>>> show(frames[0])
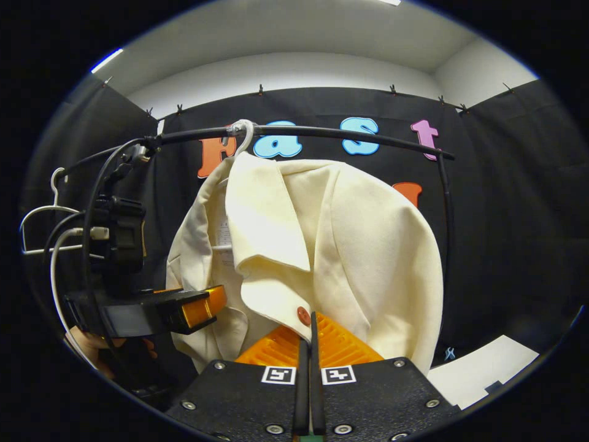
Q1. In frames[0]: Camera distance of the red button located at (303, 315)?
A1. About 12.1 centimeters.

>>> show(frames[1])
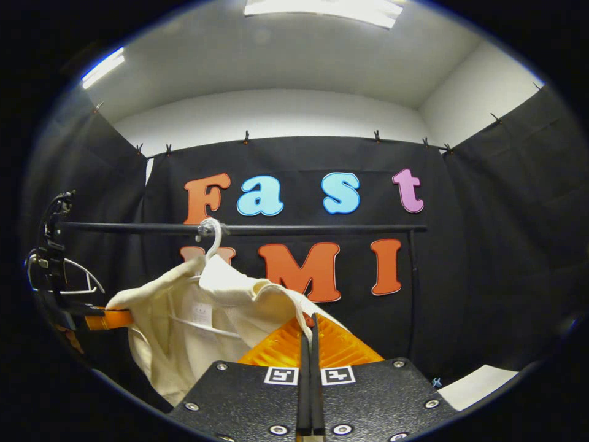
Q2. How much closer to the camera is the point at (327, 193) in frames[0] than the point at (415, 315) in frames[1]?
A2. 17.3 centimeters.

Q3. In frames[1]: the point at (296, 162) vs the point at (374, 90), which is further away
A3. The point at (374, 90).

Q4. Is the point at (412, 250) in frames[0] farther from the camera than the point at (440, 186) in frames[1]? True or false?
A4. False.

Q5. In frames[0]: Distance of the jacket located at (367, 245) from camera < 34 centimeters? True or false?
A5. True.

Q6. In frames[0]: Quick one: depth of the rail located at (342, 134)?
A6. About 28.0 centimeters.

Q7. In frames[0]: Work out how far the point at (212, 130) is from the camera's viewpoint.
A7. About 24.0 centimeters.

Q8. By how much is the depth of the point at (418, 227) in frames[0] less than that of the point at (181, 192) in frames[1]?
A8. 86.5 centimeters.

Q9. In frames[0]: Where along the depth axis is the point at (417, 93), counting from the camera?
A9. About 85.6 centimeters.

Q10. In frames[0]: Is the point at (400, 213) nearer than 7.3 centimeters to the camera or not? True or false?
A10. False.

